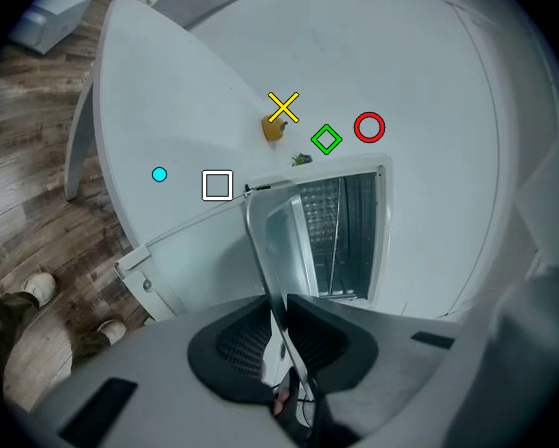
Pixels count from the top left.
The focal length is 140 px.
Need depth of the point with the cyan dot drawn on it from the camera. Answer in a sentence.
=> Relative to the camera, the point with the cyan dot drawn on it sits at a depth of 113 mm.
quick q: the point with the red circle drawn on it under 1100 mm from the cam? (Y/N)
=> Y
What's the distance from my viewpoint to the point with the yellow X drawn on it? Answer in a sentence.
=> Seen from the camera, the point with the yellow X drawn on it lies at a depth of 498 mm.
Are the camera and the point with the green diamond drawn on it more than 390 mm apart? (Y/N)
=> Y
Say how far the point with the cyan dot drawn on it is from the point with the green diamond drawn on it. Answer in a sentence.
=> The distance of the point with the cyan dot drawn on it from the point with the green diamond drawn on it is about 591 mm.
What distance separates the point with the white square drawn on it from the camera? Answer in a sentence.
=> The estimated depth of the point with the white square drawn on it from the camera is 201 mm.
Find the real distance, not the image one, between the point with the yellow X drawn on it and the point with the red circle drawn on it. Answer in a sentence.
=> The point with the yellow X drawn on it and the point with the red circle drawn on it sit about 358 mm from each other.
